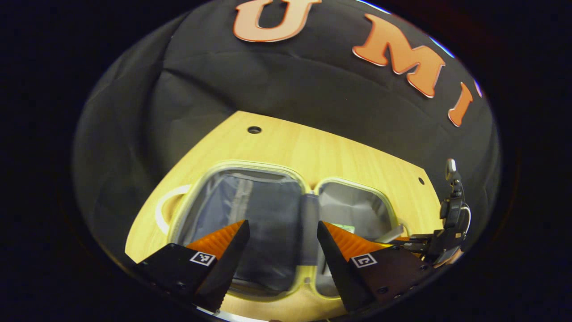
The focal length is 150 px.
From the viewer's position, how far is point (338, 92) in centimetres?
44.3

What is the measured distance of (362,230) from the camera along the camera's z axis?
287 millimetres

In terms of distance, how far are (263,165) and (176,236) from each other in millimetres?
255

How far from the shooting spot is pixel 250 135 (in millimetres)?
519

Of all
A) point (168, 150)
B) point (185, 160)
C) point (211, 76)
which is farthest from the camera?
point (168, 150)

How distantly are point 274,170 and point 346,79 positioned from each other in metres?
0.43

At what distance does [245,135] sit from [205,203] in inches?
13.44

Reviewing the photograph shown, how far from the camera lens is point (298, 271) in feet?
0.53

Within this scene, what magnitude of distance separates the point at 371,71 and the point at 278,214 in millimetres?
573

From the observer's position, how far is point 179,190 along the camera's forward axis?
246 mm

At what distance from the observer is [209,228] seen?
217 mm

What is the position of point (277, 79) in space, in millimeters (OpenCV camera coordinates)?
(-31, -358, 454)

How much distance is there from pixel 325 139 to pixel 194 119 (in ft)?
2.15

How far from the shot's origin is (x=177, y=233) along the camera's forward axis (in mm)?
163

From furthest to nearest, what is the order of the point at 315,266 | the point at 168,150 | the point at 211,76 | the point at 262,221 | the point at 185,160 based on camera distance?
the point at 168,150, the point at 211,76, the point at 185,160, the point at 262,221, the point at 315,266

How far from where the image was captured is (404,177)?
510mm

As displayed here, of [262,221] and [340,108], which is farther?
[340,108]

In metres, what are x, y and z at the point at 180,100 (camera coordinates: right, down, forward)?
(-0.510, -0.348, 0.491)

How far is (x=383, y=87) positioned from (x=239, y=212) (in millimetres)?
627

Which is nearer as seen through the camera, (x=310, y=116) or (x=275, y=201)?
(x=275, y=201)

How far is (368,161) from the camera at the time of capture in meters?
0.54

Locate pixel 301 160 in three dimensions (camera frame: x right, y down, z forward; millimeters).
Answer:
(52, -12, 470)

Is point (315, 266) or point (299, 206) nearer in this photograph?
point (315, 266)
